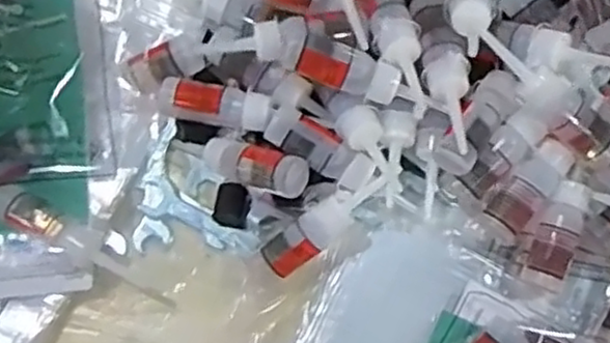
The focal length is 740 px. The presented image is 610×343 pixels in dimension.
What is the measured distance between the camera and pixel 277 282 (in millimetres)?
467

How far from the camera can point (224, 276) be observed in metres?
0.480

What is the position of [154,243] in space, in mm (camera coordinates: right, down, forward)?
(-100, 48, 492)

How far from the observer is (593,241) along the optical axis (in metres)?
0.456

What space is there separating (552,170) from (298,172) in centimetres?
15.7

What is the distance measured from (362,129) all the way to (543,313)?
0.527ft

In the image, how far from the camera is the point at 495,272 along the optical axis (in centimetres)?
46.5

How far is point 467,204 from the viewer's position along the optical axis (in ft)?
1.552

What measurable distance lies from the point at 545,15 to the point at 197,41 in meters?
0.223

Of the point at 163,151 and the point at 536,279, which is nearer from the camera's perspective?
the point at 536,279

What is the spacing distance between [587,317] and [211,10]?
0.312 m

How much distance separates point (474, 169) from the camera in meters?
0.445

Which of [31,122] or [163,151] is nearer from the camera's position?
[31,122]

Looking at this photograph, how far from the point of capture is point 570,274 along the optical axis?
1.502ft

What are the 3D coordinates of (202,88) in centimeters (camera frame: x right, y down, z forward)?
(-6.5, -5.2, 47.4)

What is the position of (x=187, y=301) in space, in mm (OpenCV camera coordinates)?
(-76, 84, 475)

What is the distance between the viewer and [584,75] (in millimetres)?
454

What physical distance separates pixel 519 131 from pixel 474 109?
0.111 feet

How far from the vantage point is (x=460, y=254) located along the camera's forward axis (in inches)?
18.51

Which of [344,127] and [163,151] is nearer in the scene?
[344,127]

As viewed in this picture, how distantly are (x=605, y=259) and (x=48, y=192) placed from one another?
35.5 centimetres
